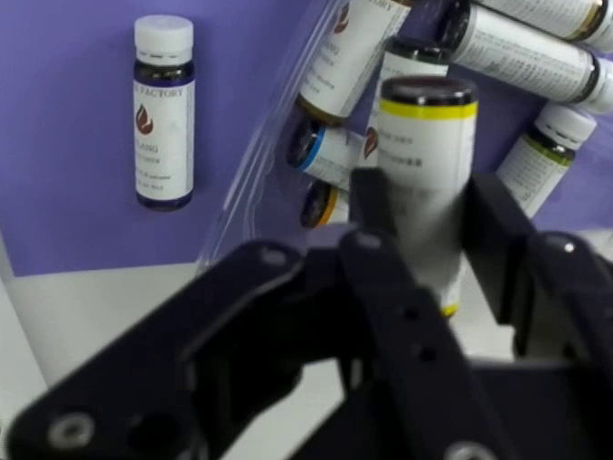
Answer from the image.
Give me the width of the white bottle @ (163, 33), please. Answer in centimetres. About 2.3 centimetres.
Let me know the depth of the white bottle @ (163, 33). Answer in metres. About 0.250 metres.
